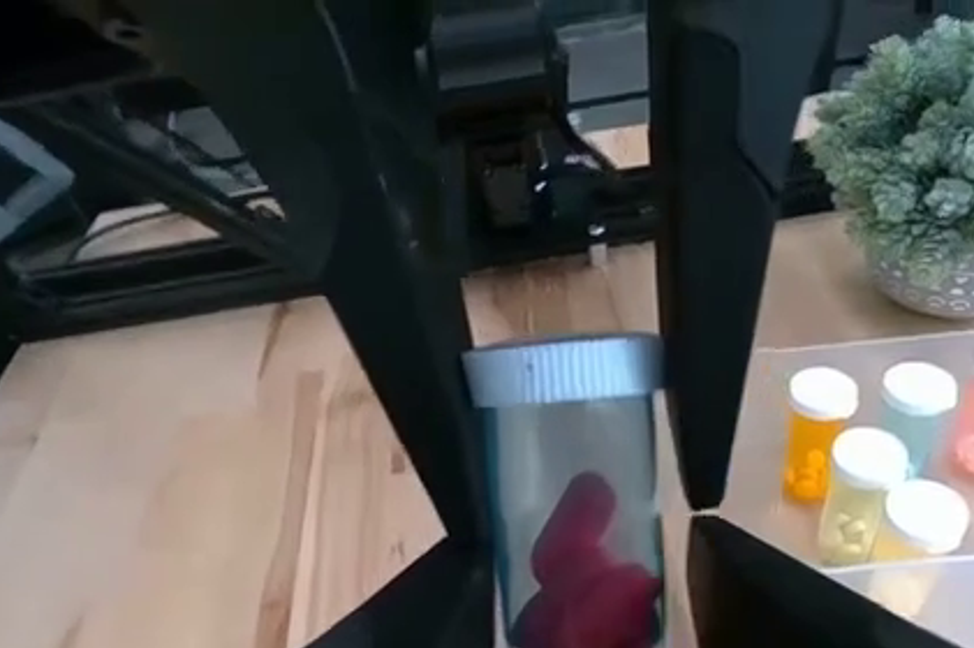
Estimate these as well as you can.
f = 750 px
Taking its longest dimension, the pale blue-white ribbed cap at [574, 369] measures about 2.3cm.
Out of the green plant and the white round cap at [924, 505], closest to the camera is the white round cap.
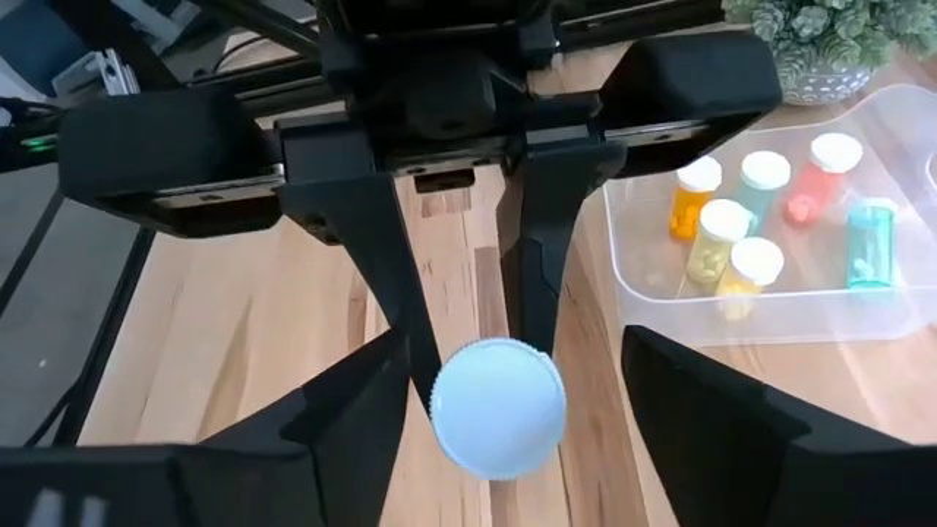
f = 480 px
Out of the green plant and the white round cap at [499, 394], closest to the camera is the white round cap.
